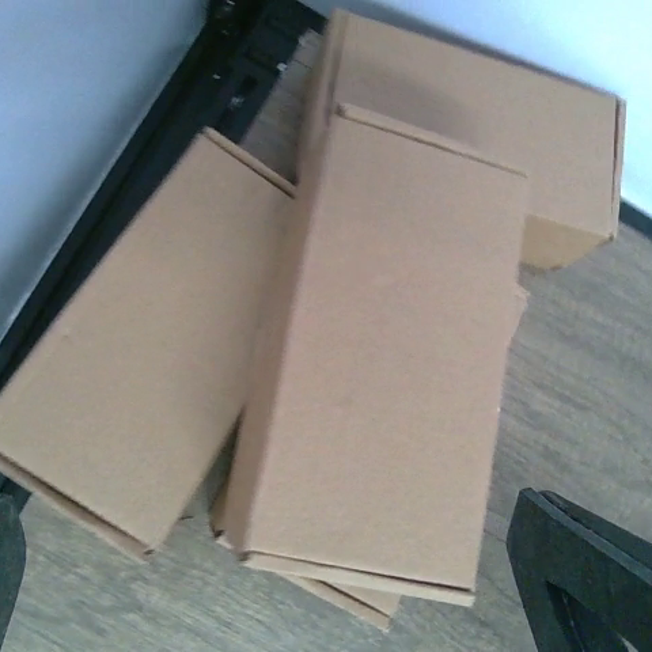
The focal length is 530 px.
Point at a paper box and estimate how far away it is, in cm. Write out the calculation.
Location: (114, 420)
Opposite edges: (54, 505), (279, 178)
Size in pixels = sqrt((279 - 54)^2 + (505 - 178)^2) = 397 px
Real size: about 18.1 cm
Depth = focal length * real size / size in pixels = 530 * 18.1 / 397 = 24.2 cm
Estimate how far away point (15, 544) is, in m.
0.093
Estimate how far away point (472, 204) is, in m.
0.220
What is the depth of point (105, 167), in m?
0.331
